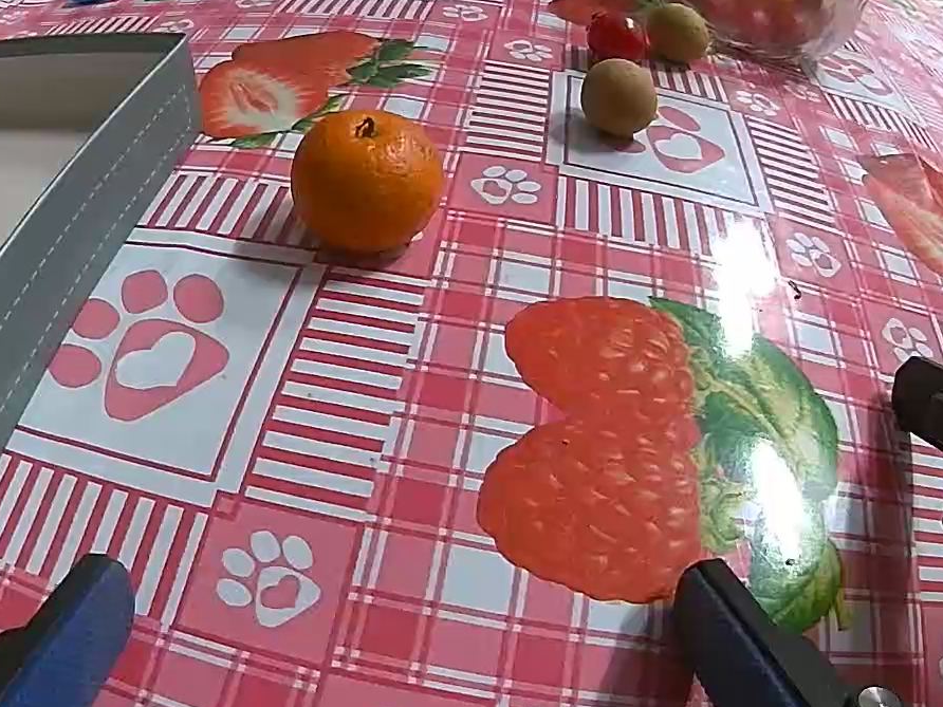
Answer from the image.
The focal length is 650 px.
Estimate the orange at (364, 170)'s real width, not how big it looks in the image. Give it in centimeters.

The orange at (364, 170): about 4 cm.

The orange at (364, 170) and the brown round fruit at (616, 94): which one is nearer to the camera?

That's the orange.

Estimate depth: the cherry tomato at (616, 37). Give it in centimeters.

Looks like 22 cm.

